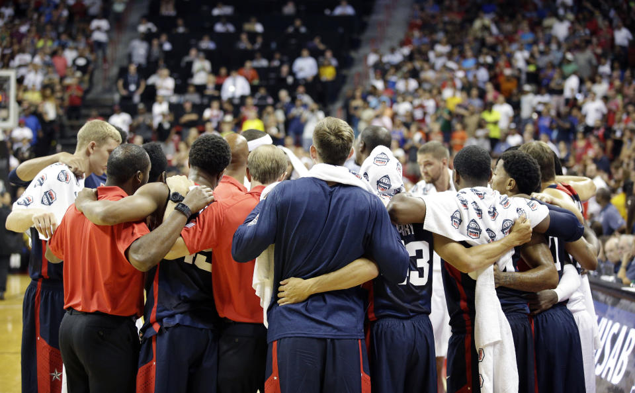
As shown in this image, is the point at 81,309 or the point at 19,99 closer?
the point at 81,309

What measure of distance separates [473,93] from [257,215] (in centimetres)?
1513

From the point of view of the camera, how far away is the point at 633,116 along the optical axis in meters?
15.7

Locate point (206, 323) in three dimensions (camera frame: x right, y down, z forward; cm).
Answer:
(-66, 75, 386)

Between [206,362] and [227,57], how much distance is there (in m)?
17.9

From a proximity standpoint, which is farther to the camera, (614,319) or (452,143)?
(452,143)

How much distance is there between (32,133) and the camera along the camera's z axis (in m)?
17.7

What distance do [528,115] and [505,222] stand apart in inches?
571

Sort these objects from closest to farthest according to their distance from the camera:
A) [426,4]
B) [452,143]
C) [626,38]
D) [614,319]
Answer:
[614,319], [452,143], [626,38], [426,4]

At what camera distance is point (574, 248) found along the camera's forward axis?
445 centimetres

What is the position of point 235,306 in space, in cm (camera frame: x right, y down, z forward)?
(-49, 65, 386)

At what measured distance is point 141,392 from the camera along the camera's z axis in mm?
3744

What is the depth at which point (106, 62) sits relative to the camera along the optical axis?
22.4 m

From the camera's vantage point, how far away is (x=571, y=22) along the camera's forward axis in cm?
2059

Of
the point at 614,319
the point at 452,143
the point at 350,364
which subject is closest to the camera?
the point at 350,364

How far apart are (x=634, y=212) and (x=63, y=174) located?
820 cm

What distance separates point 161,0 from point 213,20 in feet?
8.42

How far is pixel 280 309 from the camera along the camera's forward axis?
3533mm

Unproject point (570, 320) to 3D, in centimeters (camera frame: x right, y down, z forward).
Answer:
(168, 82, 434)

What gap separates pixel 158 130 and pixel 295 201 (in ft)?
50.5

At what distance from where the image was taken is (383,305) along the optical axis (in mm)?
3842

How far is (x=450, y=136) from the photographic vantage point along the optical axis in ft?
56.5

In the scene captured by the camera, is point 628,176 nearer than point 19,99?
Yes
